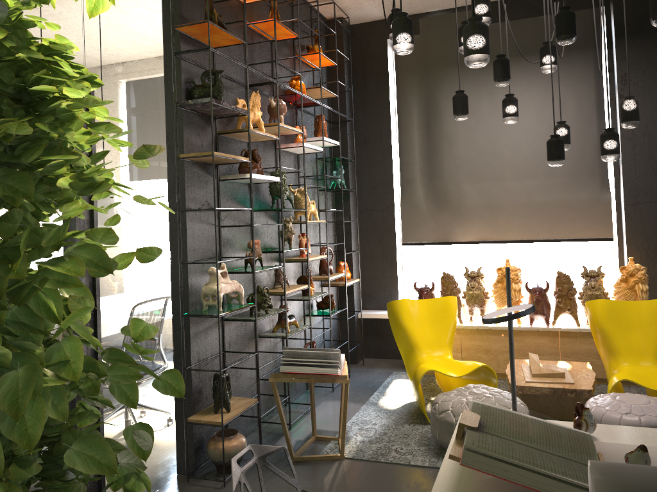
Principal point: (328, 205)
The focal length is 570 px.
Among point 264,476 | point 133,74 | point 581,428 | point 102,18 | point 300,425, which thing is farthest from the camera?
point 300,425

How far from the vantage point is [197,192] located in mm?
3845

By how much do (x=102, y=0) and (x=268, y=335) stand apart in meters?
3.63

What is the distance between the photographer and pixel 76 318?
96cm

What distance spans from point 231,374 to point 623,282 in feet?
11.6

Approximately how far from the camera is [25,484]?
95 cm

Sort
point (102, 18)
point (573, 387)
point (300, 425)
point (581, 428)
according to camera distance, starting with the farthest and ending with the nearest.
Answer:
point (300, 425), point (573, 387), point (102, 18), point (581, 428)

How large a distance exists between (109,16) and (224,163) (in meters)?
1.26

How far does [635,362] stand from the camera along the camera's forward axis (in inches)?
174

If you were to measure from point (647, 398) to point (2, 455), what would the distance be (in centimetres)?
396

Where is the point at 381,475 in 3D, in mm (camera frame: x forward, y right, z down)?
(3584, 334, 1708)

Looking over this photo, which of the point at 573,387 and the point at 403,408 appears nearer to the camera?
the point at 573,387

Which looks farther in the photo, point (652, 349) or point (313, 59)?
point (313, 59)

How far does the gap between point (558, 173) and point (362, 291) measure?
2.51 m

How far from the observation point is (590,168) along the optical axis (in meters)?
5.83

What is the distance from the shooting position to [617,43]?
556cm

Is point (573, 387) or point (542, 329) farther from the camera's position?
point (542, 329)

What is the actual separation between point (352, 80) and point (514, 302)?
3.10 m

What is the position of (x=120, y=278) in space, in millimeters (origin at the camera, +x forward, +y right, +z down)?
(3193, -1171, 414)

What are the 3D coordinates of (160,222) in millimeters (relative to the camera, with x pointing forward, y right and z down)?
(3561, -1053, 111)

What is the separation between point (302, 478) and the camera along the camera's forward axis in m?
3.58

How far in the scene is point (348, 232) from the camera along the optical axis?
21.0 ft

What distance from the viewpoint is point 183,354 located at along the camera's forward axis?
142 inches
